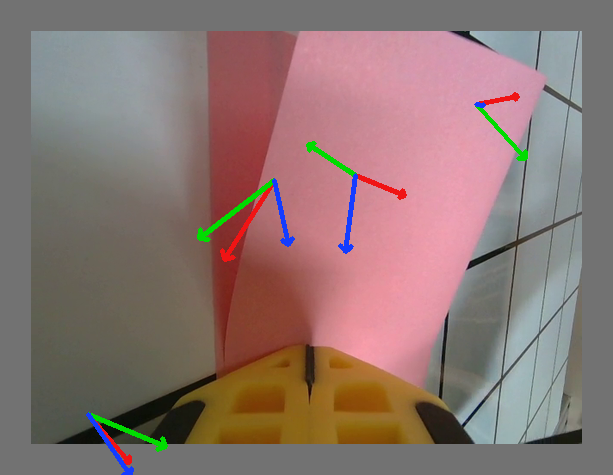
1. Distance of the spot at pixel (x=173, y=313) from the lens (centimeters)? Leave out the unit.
6.9
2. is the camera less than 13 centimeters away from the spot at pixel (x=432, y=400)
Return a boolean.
True
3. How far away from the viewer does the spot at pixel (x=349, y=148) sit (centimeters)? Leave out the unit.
9.2
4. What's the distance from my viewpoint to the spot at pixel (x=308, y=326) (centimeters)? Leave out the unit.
9.4
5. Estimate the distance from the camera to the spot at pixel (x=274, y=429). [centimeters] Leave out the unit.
5.8
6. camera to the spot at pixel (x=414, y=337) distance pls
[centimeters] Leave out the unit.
13.9
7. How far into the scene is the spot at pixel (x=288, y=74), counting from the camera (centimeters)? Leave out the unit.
7.9
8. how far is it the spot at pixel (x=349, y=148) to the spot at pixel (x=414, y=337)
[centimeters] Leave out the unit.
8.6
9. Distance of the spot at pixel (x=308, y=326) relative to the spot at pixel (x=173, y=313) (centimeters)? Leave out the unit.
3.9
